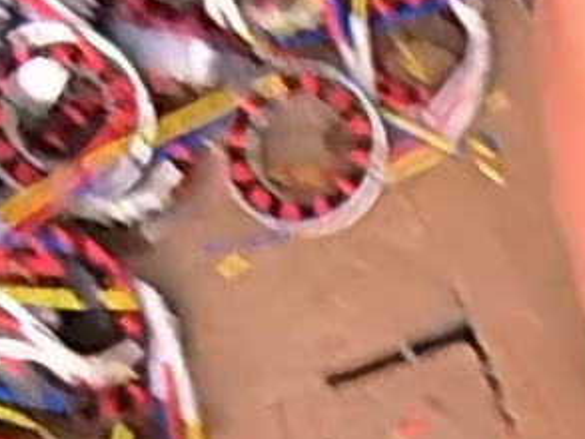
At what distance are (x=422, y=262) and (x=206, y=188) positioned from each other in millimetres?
128

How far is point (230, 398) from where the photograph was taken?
31.49 inches

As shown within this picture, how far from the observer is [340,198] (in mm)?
806

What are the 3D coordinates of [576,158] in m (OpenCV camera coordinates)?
(0.075, -0.016, 0.392)

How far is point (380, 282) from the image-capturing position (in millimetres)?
828

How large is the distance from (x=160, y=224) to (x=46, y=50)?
11.1 cm

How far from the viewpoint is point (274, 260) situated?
0.84 meters

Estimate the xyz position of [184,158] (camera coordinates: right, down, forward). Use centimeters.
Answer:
(-5.8, -3.3, 80.8)

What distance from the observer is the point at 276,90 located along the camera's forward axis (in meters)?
0.79

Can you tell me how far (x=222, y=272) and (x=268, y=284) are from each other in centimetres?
2.7

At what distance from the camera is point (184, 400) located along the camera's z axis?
2.456 ft

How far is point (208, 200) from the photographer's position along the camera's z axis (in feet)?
2.75

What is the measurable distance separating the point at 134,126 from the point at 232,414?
0.16m

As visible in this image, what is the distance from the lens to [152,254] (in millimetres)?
823

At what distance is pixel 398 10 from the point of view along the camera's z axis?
0.87 meters

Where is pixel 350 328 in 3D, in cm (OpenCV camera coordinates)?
(3.2, 6.0, 81.9)
